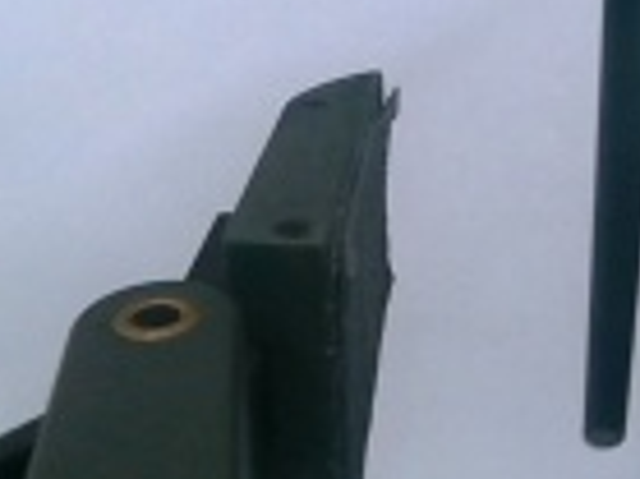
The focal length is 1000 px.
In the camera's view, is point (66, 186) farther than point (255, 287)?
Yes

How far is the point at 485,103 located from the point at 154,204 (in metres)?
0.116

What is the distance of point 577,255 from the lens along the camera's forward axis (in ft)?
0.915

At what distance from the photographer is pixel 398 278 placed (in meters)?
0.268

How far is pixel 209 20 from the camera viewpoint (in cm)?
35.2

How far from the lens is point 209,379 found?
69 mm

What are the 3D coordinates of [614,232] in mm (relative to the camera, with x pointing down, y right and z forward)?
(-1, 35, 114)

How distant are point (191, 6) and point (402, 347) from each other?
6.55 inches

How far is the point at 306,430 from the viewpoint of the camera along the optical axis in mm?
84

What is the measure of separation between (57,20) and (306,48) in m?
0.083

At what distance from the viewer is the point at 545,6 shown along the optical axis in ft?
1.236

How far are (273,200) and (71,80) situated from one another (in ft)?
0.823

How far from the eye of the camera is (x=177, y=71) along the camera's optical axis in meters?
0.328

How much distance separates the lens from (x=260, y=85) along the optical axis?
0.326 metres

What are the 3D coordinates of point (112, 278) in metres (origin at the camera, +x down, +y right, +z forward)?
(0.009, -0.051, 0.262)

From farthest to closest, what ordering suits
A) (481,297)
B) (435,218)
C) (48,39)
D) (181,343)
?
1. (48,39)
2. (435,218)
3. (481,297)
4. (181,343)

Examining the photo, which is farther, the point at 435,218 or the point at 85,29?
the point at 85,29

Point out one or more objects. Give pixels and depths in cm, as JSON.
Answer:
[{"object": "dark handle", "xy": [628, 99], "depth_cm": 10.1}]
